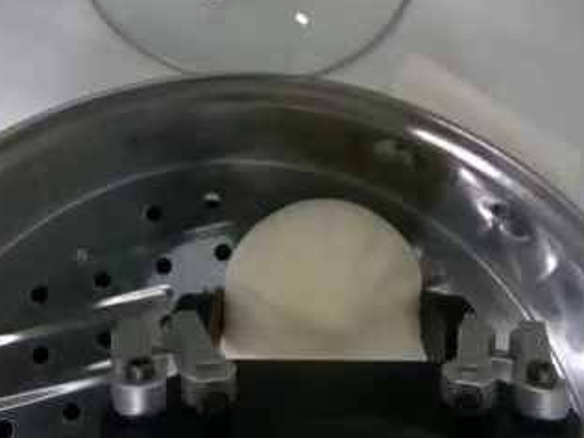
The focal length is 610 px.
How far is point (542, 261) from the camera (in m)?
0.22
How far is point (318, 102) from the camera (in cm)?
20.7
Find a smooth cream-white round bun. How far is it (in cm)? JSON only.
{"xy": [320, 279], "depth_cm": 22.3}
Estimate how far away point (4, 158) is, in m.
0.18
